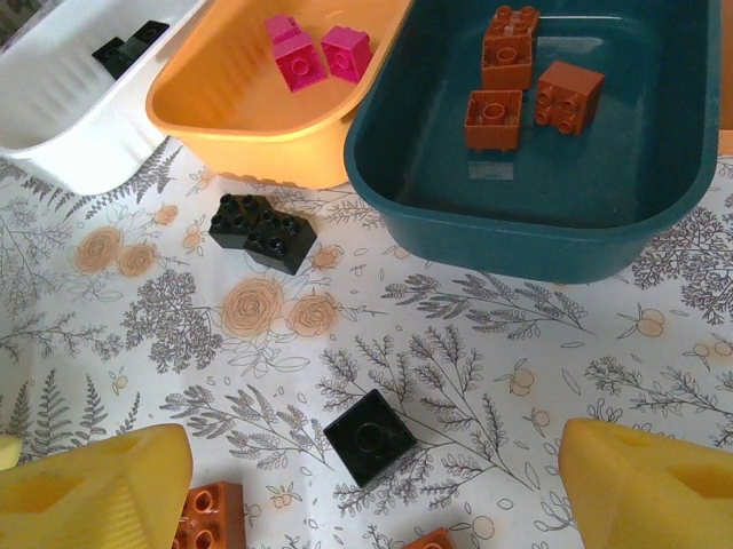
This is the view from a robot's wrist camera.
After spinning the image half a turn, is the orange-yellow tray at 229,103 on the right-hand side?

yes

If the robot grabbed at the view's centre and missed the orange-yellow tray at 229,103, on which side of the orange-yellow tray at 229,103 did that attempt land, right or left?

right

